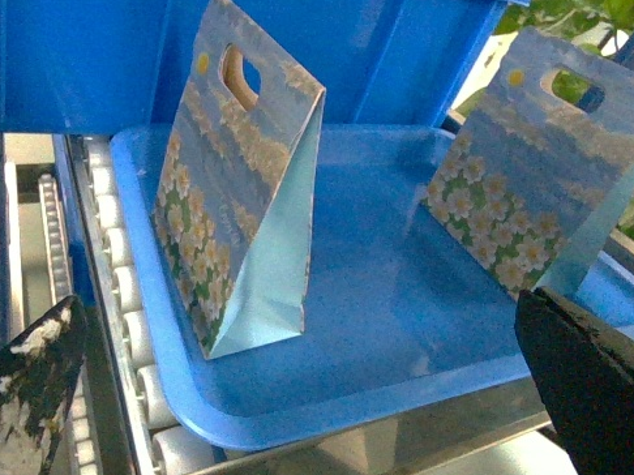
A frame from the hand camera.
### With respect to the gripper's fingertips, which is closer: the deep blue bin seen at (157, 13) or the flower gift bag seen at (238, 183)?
The flower gift bag.

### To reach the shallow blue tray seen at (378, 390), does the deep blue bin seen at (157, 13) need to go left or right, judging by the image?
Right.

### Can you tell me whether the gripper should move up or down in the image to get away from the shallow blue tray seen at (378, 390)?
Up.

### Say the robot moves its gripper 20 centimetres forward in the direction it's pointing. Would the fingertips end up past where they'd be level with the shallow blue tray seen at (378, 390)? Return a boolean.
True

